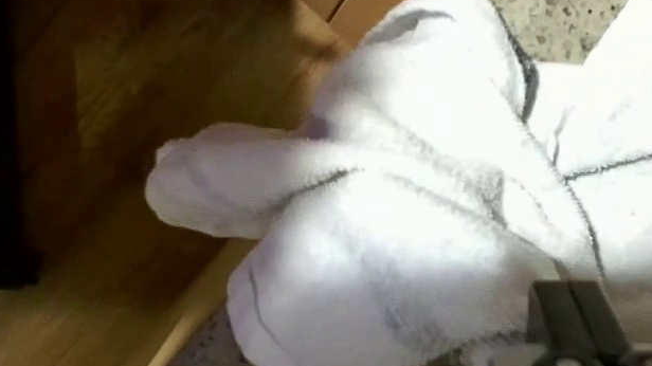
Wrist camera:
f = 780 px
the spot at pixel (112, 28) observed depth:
117.5 centimetres
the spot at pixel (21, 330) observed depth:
117.5 centimetres
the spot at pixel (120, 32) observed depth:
117.6 centimetres
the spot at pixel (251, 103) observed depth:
120.4 centimetres
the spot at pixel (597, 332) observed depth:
13.5 centimetres
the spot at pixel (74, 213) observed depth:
117.4 centimetres
